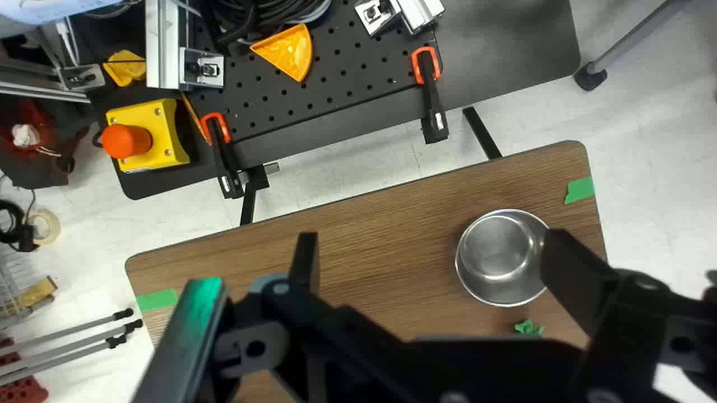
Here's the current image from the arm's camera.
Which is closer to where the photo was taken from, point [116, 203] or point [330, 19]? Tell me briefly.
Going with point [330, 19].
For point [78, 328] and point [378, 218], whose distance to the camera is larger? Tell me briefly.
Point [78, 328] lies farther out.
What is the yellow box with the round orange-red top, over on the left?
It looks like an emergency stop button.
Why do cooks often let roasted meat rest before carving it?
Resting helps the meat hold on to its juices when it's cut.
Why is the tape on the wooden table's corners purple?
It's actually green, not purple.
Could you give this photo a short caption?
Robot gripper above a wooden tabletop
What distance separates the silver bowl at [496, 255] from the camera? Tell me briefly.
Maybe 54.3 centimeters.
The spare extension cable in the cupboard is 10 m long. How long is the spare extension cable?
10 m
